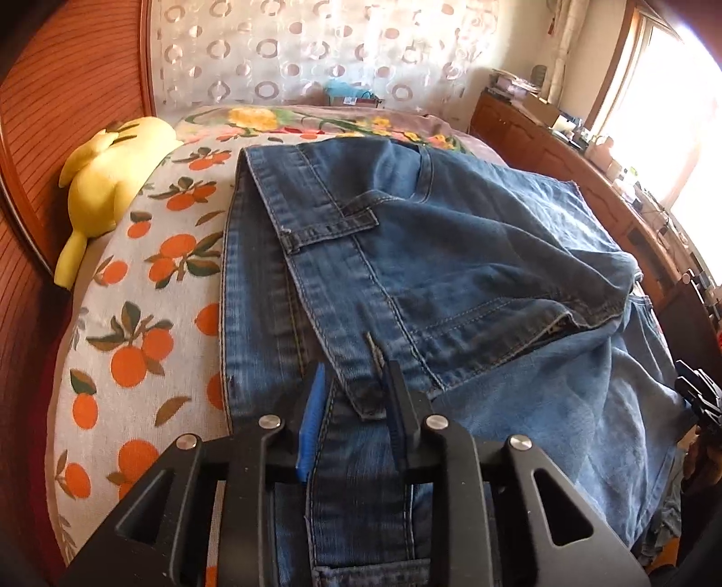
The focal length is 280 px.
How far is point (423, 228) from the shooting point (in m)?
0.173

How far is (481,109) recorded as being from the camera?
1.617 metres

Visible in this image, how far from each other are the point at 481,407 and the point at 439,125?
4.644ft

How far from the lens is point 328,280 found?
0.151m

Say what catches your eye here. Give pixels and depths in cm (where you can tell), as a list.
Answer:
- wooden headboard (68, 68)
- orange-print sheet (136, 289): 13.9 cm
- yellow plush toy (108, 181)

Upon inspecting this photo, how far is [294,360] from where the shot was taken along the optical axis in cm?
13.0

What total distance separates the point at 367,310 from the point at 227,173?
0.189 meters

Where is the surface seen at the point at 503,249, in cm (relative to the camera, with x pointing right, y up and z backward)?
(10.4, 3.8, -17.1)

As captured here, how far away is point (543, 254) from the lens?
6.56 inches

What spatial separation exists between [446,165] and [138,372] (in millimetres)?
278

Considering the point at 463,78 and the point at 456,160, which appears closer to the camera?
the point at 456,160

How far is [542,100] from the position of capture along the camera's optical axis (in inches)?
46.82

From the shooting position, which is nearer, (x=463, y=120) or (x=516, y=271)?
(x=516, y=271)

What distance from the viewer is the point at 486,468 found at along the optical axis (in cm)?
6.3

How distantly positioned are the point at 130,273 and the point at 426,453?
0.649 ft

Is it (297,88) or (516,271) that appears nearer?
(516,271)

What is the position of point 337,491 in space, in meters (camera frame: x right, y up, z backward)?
(-0.007, -0.077, -0.096)

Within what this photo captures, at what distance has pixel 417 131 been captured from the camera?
3.440ft
